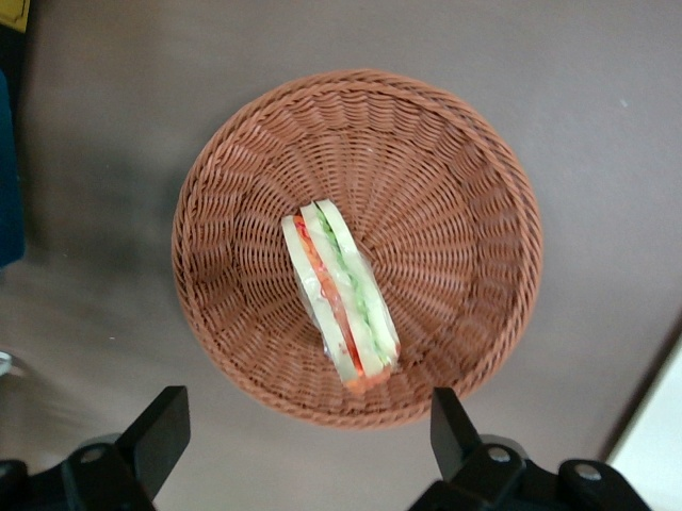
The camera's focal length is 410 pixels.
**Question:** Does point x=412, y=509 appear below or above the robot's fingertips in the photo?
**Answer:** below

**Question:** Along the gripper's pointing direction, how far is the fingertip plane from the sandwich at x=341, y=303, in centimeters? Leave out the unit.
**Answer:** 13.3

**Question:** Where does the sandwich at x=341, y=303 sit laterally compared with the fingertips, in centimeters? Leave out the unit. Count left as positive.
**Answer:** -1.1

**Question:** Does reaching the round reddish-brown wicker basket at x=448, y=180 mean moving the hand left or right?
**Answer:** right

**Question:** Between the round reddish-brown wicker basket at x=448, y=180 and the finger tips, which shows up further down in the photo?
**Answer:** the finger tips

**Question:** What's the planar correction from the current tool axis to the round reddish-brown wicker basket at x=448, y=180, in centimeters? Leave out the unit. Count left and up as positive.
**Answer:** (-10.1, 8.8)

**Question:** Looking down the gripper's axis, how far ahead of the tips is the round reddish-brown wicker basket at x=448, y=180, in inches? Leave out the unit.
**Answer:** 7.9

